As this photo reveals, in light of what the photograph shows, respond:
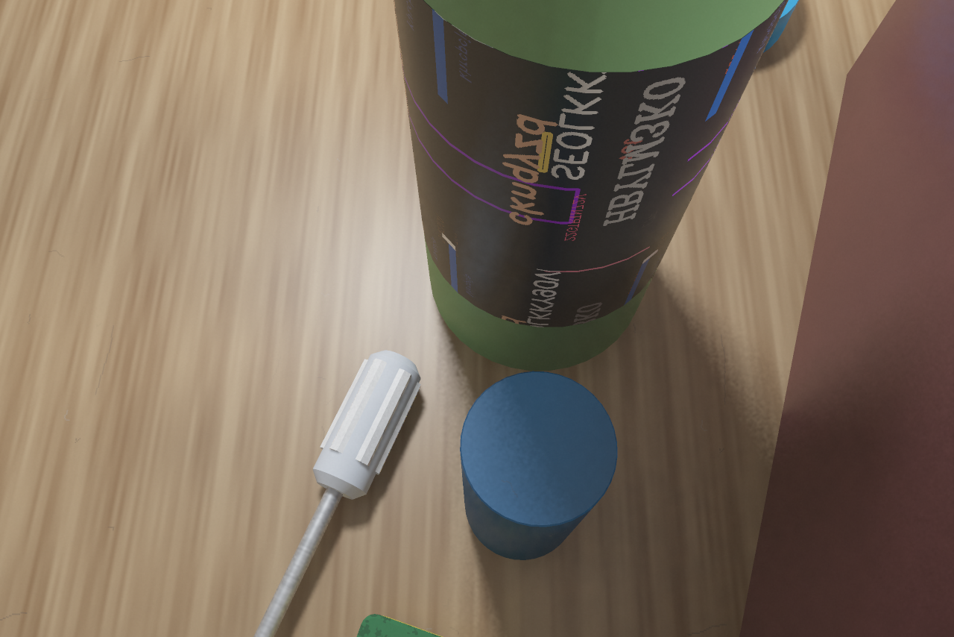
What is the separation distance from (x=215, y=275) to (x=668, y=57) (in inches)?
7.83

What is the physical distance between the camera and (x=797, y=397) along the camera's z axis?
0.247 metres

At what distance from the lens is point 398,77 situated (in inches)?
12.21

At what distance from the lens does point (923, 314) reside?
175 millimetres

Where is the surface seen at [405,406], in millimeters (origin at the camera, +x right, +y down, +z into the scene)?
(-23, 28, 247)

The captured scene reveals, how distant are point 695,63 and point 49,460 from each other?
0.231 m

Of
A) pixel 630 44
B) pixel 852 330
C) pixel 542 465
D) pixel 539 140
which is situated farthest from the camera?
pixel 852 330

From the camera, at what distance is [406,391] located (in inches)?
9.67

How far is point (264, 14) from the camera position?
0.322m

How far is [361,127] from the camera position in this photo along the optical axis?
0.301m

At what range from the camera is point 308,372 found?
10.36 inches

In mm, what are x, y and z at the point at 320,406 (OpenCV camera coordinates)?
(-52, 29, 259)

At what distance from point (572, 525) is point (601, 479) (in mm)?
17

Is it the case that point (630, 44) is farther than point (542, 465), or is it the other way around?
point (542, 465)

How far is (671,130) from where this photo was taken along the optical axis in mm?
144

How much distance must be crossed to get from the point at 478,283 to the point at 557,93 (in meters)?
0.088

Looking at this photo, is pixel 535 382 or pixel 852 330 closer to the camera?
pixel 535 382
